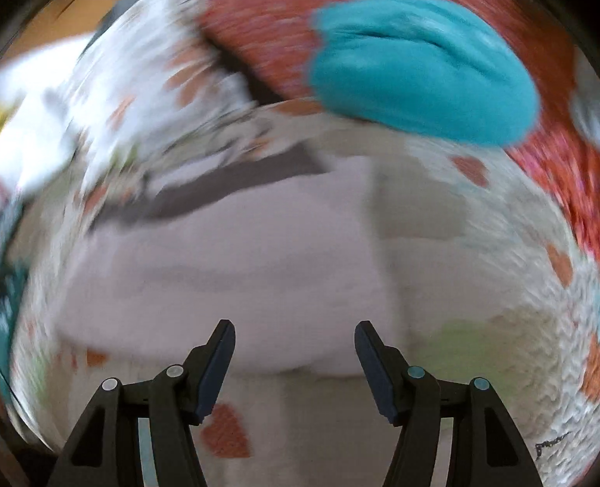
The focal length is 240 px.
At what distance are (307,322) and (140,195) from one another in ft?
1.061

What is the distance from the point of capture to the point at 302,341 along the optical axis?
159 millimetres

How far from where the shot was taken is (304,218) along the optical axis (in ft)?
0.624

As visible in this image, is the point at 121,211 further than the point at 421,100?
Yes

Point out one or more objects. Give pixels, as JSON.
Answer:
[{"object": "crumpled teal garment", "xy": [419, 68]}, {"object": "quilted bedspread", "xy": [531, 343]}]

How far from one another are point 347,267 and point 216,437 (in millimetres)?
163

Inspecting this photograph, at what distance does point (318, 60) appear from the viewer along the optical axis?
1.051 feet

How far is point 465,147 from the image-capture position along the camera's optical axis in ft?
0.857

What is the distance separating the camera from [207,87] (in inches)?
13.11

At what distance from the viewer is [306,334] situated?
0.527 feet

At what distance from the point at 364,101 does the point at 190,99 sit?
29.0 centimetres

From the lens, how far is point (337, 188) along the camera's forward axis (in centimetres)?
20.1

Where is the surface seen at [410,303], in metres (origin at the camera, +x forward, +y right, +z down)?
(0.168, 0.086, 0.045)

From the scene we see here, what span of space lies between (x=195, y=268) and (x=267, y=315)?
7.8 cm

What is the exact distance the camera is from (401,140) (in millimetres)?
276

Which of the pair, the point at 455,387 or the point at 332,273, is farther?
the point at 332,273

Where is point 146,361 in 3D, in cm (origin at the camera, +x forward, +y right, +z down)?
(16.0, -13.6, 10.3)

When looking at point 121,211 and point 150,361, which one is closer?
point 150,361
